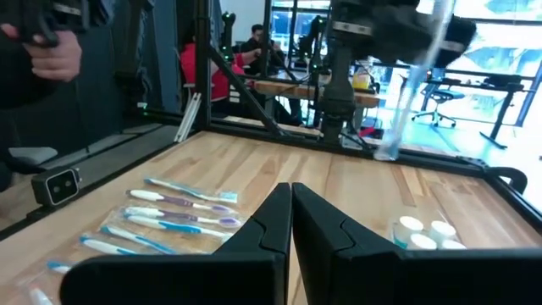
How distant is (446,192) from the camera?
55.8cm

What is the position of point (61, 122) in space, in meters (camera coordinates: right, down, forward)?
(-1.800, -0.240, 2.364)

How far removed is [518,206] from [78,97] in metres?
2.978

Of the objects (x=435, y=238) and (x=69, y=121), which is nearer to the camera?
(x=435, y=238)

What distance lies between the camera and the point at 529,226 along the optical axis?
46.5cm

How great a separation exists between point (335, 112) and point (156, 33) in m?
3.033

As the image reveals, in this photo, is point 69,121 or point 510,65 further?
point 510,65

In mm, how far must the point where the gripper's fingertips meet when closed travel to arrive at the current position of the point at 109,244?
333

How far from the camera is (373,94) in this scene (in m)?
1.675

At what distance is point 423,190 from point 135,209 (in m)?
0.537

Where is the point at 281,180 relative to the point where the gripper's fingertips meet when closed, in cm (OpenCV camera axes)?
(1.4, 4.1, 44.6)

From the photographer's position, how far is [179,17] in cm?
340.6

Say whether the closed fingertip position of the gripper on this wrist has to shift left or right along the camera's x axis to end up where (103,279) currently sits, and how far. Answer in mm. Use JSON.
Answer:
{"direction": "left", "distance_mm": 31}

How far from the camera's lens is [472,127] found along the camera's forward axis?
3934 millimetres

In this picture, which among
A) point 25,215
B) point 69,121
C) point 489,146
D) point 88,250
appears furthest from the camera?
point 489,146

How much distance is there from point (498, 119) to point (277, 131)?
444.1cm

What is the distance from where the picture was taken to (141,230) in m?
0.376

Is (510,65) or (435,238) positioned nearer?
(435,238)

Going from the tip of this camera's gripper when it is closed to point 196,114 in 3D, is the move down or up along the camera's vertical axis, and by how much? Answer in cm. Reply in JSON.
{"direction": "up", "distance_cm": 11.6}

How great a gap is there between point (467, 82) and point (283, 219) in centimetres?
472.9

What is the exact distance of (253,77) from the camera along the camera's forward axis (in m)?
1.895

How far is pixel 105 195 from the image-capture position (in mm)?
447

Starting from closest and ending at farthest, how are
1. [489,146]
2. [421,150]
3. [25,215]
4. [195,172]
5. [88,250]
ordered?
1. [88,250]
2. [25,215]
3. [195,172]
4. [421,150]
5. [489,146]

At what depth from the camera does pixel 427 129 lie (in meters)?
3.814

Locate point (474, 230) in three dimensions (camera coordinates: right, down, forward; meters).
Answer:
(0.334, 0.131, 0.444)

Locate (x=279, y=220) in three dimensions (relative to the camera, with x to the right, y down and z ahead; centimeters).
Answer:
(0.3, 1.9, 7.3)

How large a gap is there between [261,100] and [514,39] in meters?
3.927
